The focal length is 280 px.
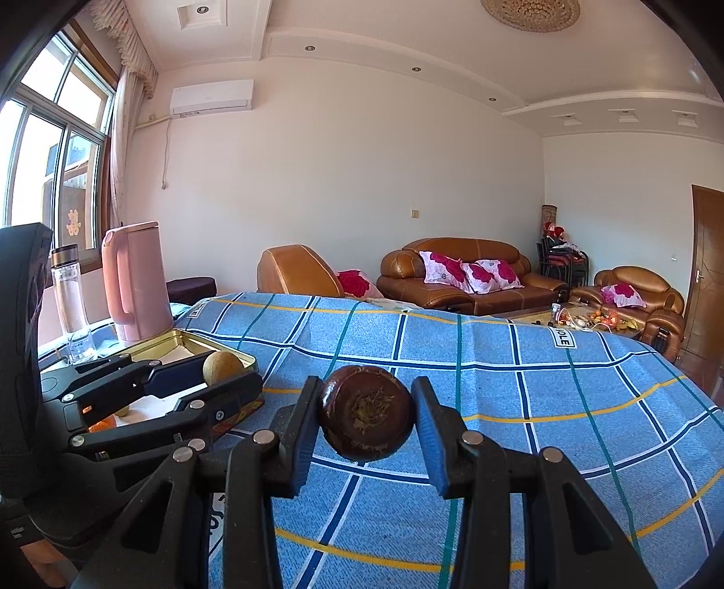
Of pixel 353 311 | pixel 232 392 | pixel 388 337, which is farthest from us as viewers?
pixel 353 311

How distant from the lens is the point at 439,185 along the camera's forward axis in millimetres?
2840

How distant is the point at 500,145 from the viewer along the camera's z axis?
9.823ft

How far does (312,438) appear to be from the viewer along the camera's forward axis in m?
0.092

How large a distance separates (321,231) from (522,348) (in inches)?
96.26

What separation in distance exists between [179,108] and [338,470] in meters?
2.879

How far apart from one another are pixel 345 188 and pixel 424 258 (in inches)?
39.95

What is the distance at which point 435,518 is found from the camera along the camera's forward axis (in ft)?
0.490

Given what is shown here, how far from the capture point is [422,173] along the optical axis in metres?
2.730

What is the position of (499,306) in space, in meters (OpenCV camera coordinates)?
(1.171, -0.050, 2.235)

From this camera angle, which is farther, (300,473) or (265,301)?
(265,301)

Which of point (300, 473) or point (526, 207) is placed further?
point (526, 207)

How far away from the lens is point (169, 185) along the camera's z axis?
1.857m

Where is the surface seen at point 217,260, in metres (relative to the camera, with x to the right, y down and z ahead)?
(-1.343, -0.465, 2.253)

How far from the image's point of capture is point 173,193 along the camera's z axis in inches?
74.70

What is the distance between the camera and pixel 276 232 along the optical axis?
2386 millimetres

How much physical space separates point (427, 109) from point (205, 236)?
8.943 feet

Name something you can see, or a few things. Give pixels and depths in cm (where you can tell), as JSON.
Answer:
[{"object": "clear bottle", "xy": [70, 304]}, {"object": "dark brown round fruit", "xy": [365, 413], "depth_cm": 10.0}]
